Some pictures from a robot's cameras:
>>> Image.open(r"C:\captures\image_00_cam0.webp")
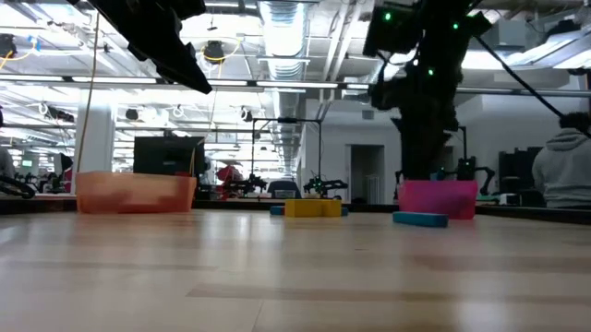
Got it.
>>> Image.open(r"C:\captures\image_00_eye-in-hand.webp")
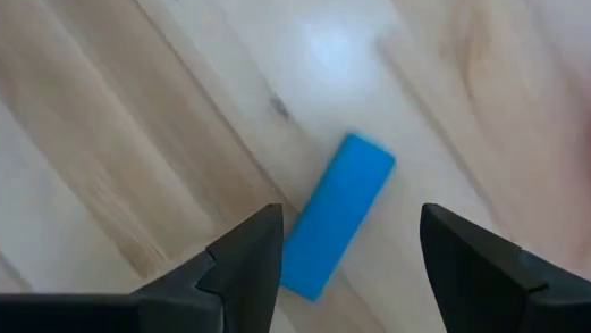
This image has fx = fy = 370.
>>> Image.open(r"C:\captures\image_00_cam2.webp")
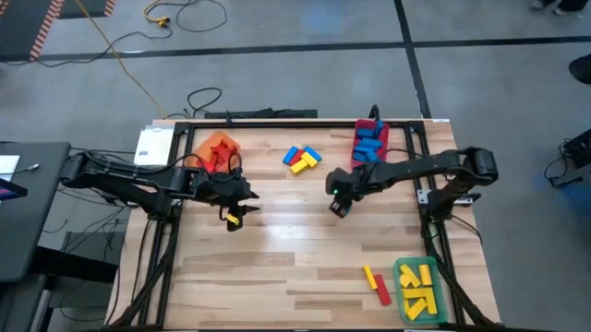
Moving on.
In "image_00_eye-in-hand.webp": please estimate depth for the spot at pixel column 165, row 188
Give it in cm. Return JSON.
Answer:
{"answer_cm": 17.8}
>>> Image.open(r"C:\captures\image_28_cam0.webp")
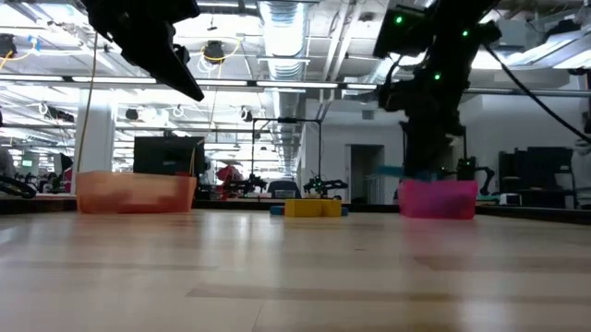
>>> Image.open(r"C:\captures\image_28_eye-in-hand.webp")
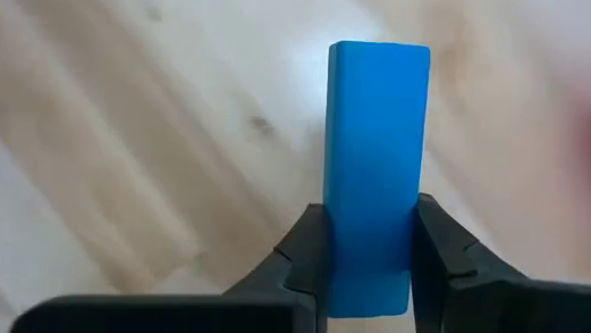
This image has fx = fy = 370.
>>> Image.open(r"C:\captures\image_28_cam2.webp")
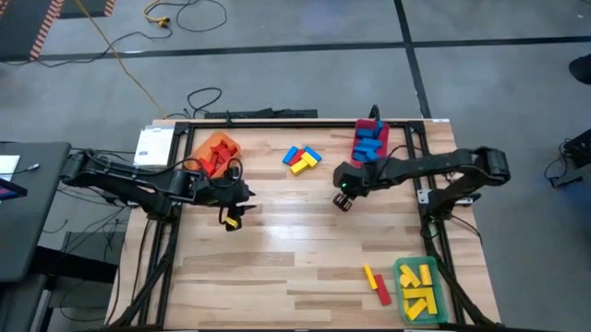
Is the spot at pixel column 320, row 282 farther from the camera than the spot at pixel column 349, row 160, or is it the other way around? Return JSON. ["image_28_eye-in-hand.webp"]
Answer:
{"answer": "spot at pixel column 349, row 160"}
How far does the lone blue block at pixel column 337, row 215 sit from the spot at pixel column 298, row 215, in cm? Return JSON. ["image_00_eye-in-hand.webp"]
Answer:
{"answer_cm": 2.2}
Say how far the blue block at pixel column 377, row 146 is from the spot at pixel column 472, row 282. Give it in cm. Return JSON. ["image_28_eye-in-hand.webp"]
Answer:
{"answer_cm": 3.9}
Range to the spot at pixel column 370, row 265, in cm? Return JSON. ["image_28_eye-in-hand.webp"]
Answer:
{"answer_cm": 9.1}
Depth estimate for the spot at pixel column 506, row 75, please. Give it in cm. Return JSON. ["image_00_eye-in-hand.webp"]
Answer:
{"answer_cm": 17.1}
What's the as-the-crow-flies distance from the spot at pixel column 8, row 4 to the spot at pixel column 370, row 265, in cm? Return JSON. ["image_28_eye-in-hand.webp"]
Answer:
{"answer_cm": 20.7}
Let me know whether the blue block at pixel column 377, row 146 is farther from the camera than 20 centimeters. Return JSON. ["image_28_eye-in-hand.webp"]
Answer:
{"answer": false}
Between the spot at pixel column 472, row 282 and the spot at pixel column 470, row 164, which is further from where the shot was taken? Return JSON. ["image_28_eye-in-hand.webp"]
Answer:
{"answer": "spot at pixel column 470, row 164"}
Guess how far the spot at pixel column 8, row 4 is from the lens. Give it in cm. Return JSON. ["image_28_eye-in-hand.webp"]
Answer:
{"answer_cm": 18.2}
